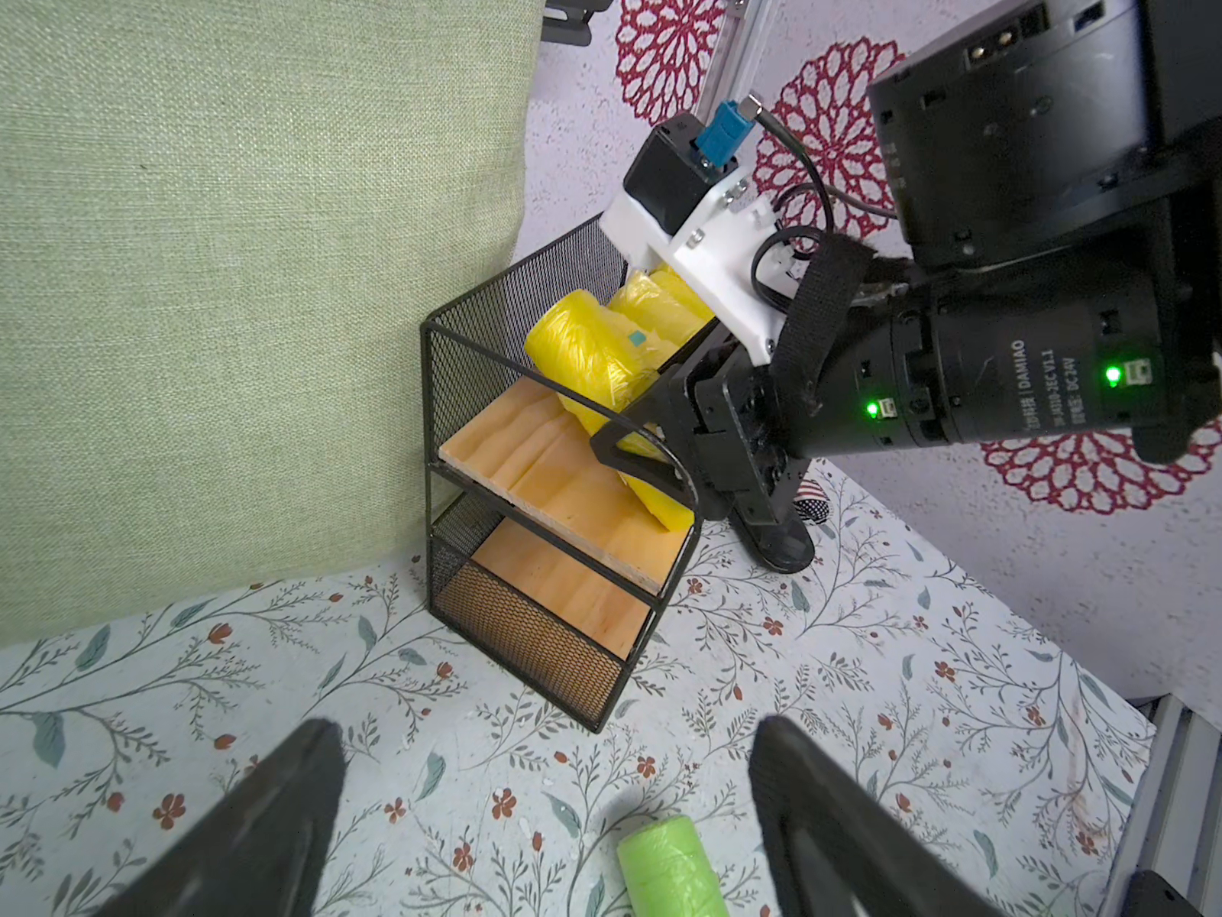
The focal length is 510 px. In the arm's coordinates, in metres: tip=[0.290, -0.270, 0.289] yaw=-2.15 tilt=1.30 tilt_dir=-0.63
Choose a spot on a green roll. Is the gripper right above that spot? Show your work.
Green roll: at (673, 883)
Where the gripper would land: below the picture
Offset right in the picture ≈ 0.115 m
Offset up in the picture ≈ 0.023 m
Picture right, in the arm's axes = (cos(yaw), sin(yaw)) = (cos(-2.15), sin(-2.15)) = (-0.547, -0.837)
Picture up, in the arm's axes = (-sin(yaw), cos(yaw)) = (0.837, -0.547)
Move = offset right · picture right + offset up · picture up = 0.115 · (-0.547, -0.837) + 0.023 · (0.837, -0.547) = (-0.044, -0.109) m
New position = tip + move = (0.290, -0.270) + (-0.044, -0.109) = (0.246, -0.379) m
Length of the move = √((-0.044)² + (-0.109)²) = 0.118 m
Lined up (within 0.02 m)? 0.118 ≥ 0.02, so no
